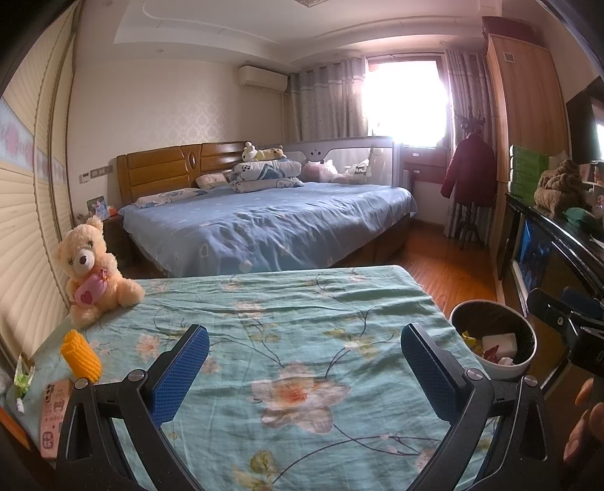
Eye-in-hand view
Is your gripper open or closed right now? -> The gripper is open, with its jaws wide apart.
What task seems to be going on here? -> Possibly tidying items off the flowered cloth
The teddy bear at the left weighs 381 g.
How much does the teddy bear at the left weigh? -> 381 g
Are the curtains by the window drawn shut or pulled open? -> The curtains are pulled open, letting in bright light.
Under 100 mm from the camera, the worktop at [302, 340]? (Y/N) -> N.
